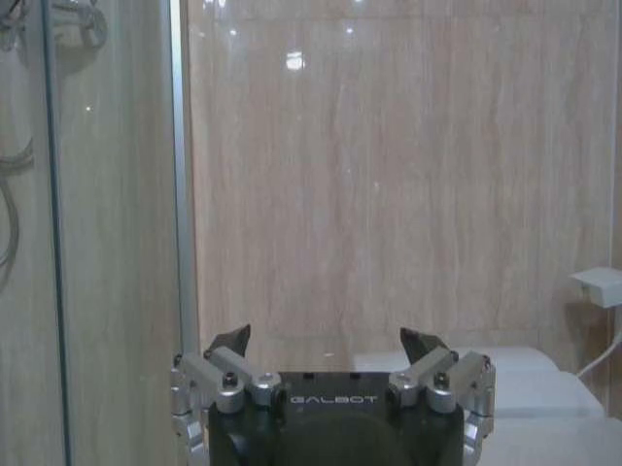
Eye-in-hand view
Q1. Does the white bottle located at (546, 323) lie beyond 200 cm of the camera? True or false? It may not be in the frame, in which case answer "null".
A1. null

